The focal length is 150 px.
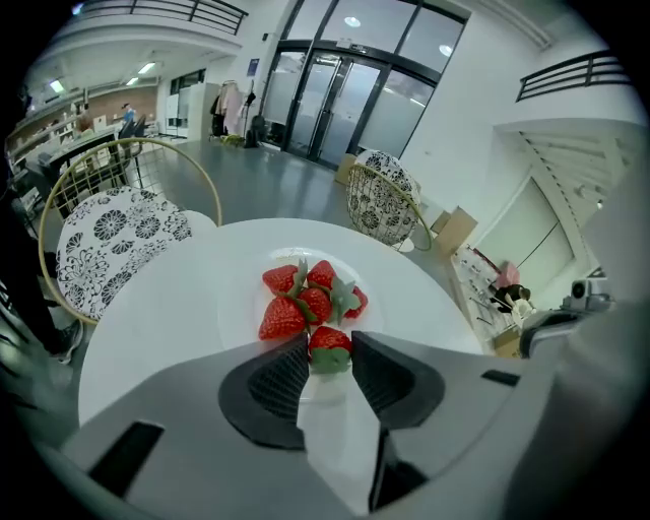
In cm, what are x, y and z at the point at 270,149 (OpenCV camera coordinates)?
(-139.7, -268.2, 315.8)

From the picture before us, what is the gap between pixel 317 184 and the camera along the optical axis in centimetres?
250.1

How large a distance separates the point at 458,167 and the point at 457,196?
55.4cm

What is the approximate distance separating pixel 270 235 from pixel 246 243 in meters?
0.04

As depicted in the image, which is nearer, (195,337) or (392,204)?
(195,337)

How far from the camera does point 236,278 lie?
13.4 centimetres

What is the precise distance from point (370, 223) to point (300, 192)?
1787 millimetres

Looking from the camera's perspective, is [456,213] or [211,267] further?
[456,213]

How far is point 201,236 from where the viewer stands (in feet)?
0.51

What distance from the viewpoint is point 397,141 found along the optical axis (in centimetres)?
241.2

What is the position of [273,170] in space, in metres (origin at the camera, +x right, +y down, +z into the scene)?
(-0.945, -1.561, 2.379)

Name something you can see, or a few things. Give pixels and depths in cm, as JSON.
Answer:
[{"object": "white plate", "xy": [235, 304], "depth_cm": 11.6}]

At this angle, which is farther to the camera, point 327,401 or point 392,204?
point 392,204

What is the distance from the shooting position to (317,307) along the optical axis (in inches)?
4.60

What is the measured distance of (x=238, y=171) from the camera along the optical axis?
199.1 centimetres

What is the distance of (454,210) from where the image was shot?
7.954ft

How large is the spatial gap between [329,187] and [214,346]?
9.287ft

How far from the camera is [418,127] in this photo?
1936mm
